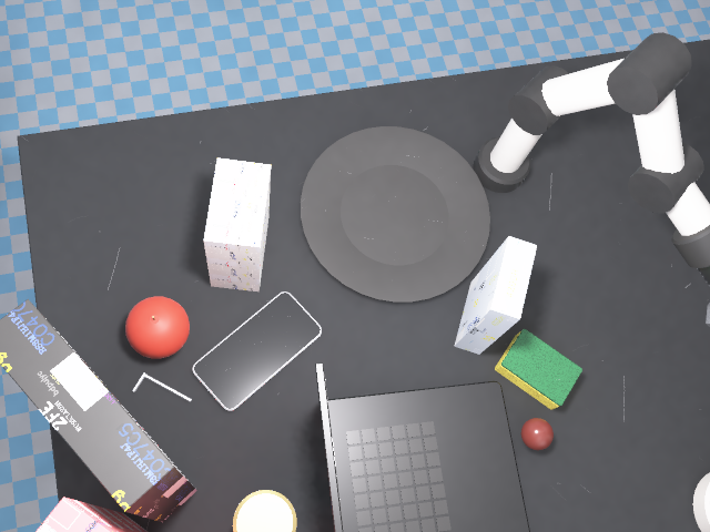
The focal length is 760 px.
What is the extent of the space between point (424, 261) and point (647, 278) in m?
0.322

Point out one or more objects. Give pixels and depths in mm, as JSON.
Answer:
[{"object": "box", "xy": [87, 415], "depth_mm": 648}, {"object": "phone", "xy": [256, 350], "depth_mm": 960}, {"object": "ball", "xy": [537, 433], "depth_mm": 937}]

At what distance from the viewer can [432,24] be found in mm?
2212

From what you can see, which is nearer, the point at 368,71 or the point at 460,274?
the point at 460,274

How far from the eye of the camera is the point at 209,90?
2.045 metres

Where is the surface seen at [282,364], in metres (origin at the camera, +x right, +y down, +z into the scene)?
(-0.091, 0.124, 0.958)

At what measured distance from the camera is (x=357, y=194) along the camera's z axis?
105.9 centimetres

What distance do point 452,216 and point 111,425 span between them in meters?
0.577

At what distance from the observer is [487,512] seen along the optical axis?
922mm

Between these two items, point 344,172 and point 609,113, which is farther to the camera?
point 609,113

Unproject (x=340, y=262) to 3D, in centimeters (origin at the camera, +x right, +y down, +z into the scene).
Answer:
(-2.0, -0.5, 101.1)

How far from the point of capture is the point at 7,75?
1.985m

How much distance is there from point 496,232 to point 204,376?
446mm

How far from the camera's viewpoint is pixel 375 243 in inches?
40.80

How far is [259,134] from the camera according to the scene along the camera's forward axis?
1077 millimetres

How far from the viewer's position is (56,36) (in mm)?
2044

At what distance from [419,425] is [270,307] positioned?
0.793 feet
